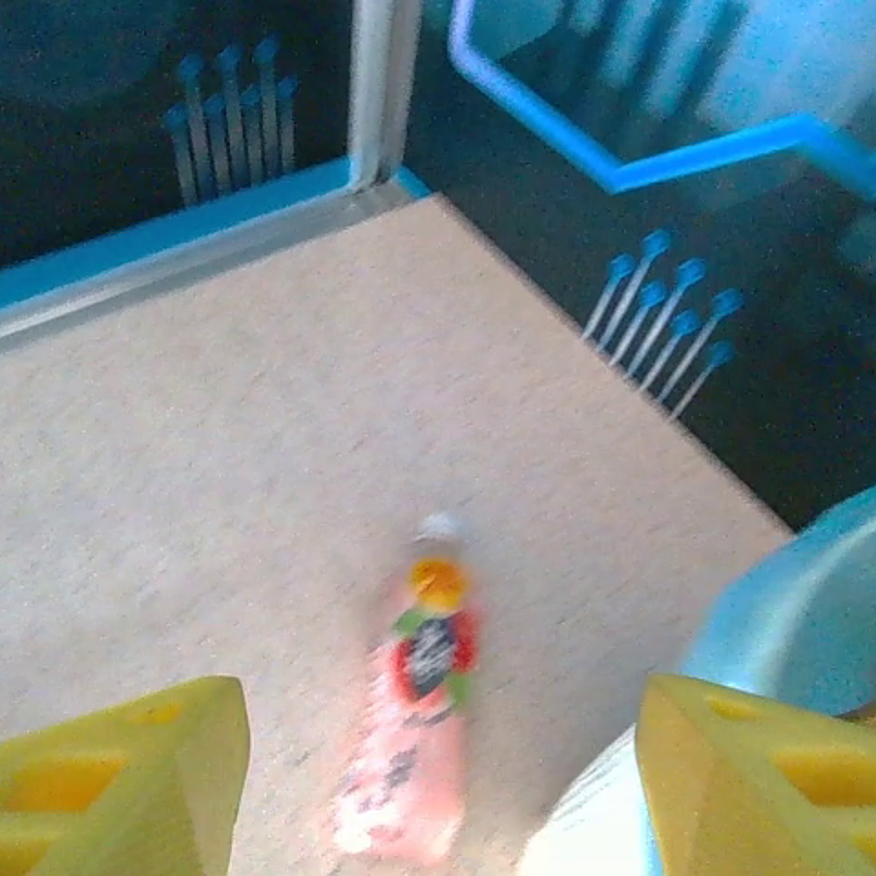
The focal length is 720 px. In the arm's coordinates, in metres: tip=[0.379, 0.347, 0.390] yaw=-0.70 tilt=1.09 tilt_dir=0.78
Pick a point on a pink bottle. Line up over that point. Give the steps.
Pink bottle: pixel (413, 732)
Going straight down, the gripper lands: below the picture
Gap right in the picture ~ 0.036 m
Gap up in the picture ~ 0.076 m
Picture right, in the arm's axes = (cos(yaw), sin(yaw)) = (cos(-0.70), sin(-0.70)) = (0.765, -0.644)
Picture up, in the arm's axes = (-sin(yaw), cos(yaw)) = (0.644, 0.765)
Move = gap right * picture right + gap up * picture up = 0.036 * (0.765, -0.644) + 0.076 * (0.644, 0.765) = (0.076, 0.035) m
New position = tip + move = (0.379, 0.347) + (0.076, 0.035) = (0.455, 0.382) m
Length of the move = sqrt(0.076**2 + 0.035**2) = 0.084 m
Lined up already (within 0.02 m)? 0.084 >= 0.02, so no
